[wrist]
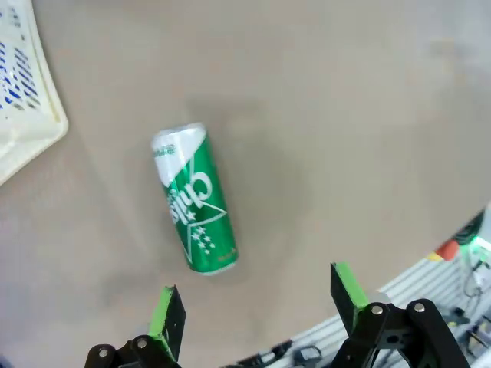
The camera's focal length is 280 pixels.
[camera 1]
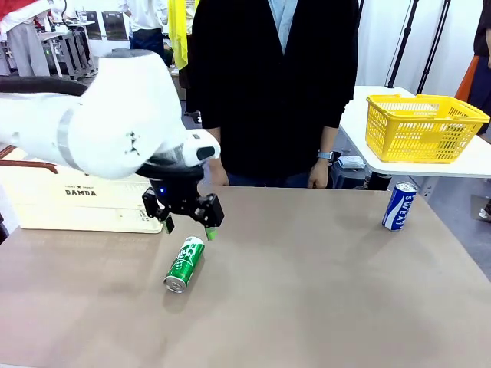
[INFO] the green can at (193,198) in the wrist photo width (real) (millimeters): 50
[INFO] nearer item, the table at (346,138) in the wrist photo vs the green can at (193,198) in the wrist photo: green can
